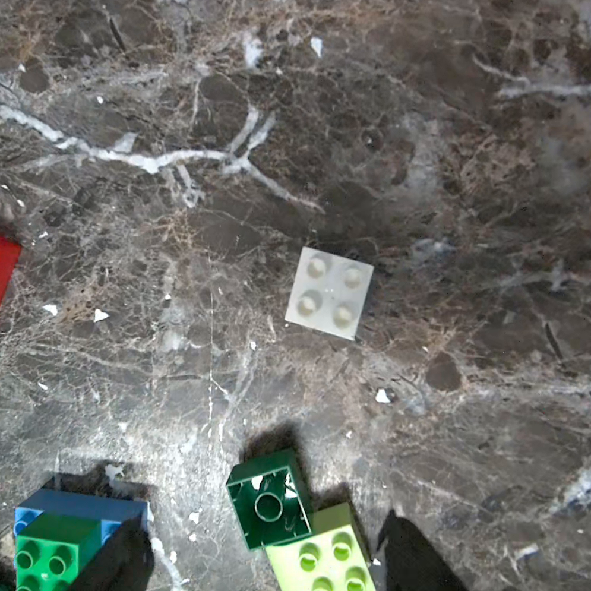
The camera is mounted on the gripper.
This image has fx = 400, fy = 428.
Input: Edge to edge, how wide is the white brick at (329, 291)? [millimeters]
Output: 32
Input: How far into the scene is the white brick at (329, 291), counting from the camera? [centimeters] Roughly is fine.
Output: 17
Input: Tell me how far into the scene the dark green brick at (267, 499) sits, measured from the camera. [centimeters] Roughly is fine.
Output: 19
